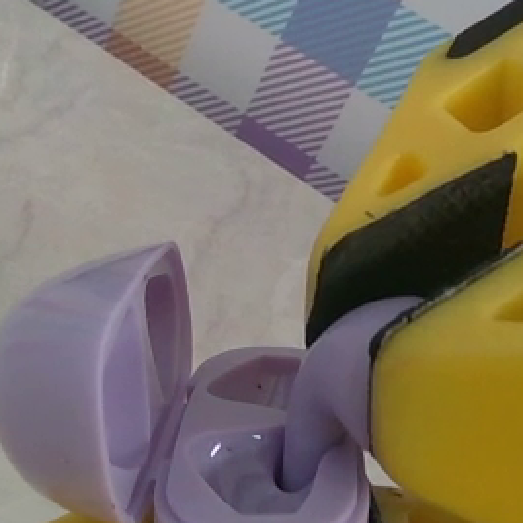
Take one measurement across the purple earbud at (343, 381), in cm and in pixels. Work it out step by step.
True size: about 1.8 cm
Endpoints: (308, 479), (372, 303)
Apparent size = sqrt((372 - 308)^2 + (479 - 303)^2) = 187 px
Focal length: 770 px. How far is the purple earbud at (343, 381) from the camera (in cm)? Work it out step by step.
Depth = focal length * true size / apparent size = 770 * 1.8 / 187 = 7.4 cm
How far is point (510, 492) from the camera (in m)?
0.063
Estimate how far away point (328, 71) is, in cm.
73.8
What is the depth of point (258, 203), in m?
0.653
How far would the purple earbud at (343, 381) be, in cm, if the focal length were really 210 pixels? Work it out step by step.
Depth = focal length * true size / apparent size = 210 * 1.8 / 187 = 2.0 cm
